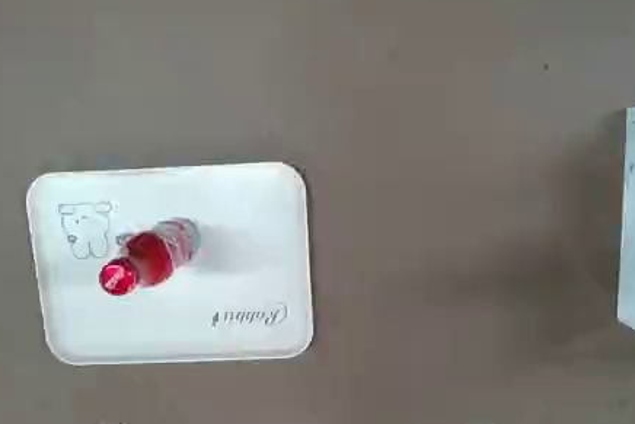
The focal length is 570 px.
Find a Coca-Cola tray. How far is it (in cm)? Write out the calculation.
Position in the image: (235, 327)
Opposite edges: (35, 272), (309, 258)
Span in the image = sqrt((309 - 35)^2 + (272 - 258)^2) = 274 px
Actual span: about 31.3 cm
Distance from the camera = focal length * actual span / span in the image = 570 * 31.3 / 274 = 65.1 cm
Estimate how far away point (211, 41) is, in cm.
59.3
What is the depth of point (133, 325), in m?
0.652
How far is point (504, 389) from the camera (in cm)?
66.5
